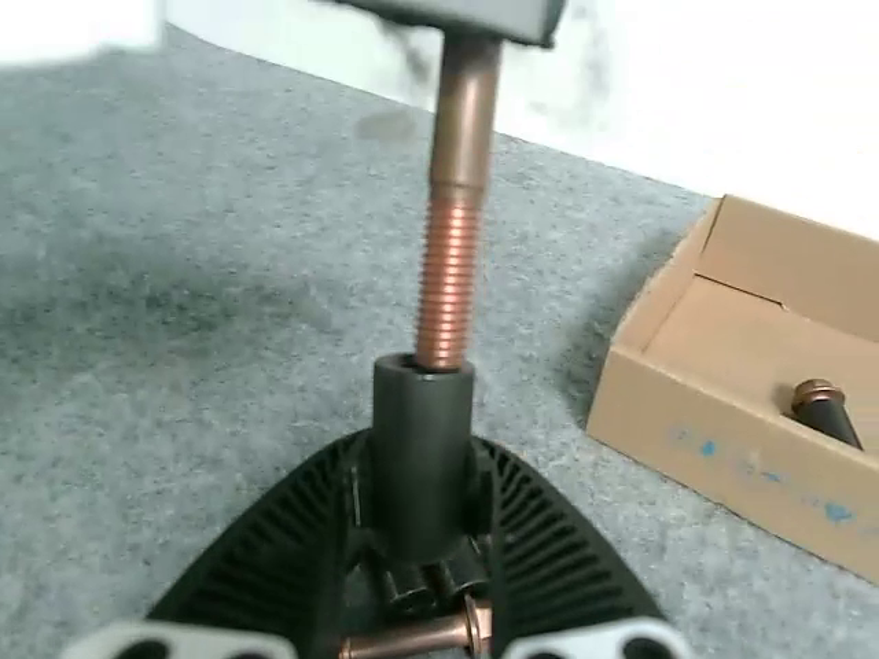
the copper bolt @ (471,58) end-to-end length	6.0 cm.
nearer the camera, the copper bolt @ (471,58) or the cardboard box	The copper bolt.
